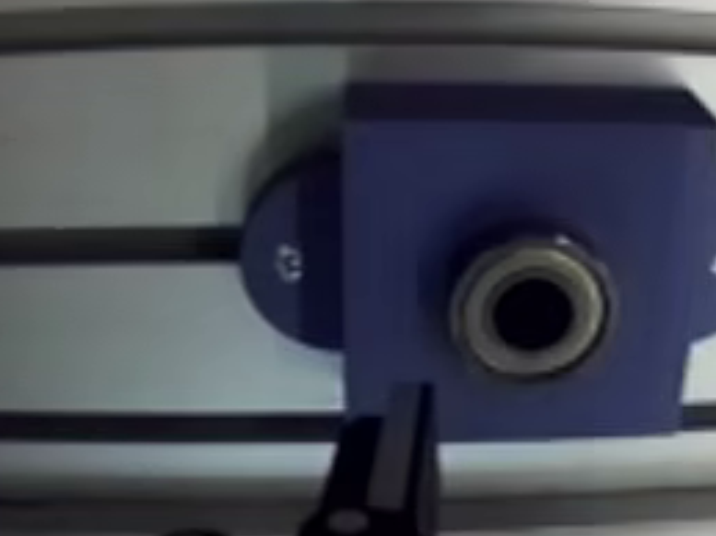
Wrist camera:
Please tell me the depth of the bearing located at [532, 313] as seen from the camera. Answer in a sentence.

I'd say 8.4 inches.

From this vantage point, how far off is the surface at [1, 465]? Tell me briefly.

Maybe 10.5 inches.

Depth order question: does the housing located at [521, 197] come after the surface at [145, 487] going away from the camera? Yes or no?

No

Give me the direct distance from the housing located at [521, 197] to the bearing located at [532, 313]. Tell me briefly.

Roughly 1.0 inches.

